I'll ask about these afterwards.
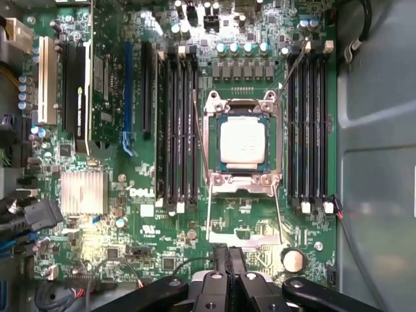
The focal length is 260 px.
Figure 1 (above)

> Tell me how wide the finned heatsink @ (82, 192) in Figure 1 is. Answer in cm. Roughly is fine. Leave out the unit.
5
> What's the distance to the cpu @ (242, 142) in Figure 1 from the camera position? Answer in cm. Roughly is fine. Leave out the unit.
24
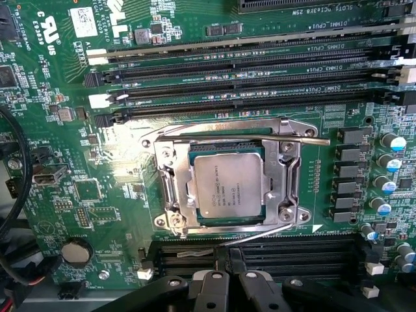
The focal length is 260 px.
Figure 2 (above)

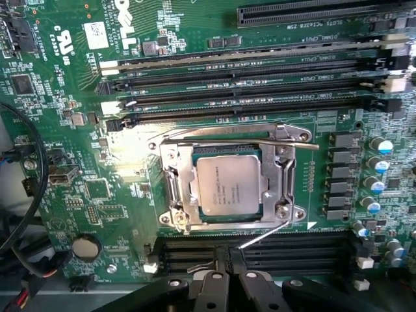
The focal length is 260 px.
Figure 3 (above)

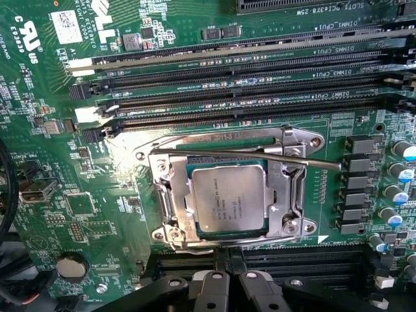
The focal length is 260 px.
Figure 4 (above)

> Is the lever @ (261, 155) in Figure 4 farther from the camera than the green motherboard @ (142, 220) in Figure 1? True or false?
False
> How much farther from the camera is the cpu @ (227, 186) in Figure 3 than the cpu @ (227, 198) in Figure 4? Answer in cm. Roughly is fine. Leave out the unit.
2
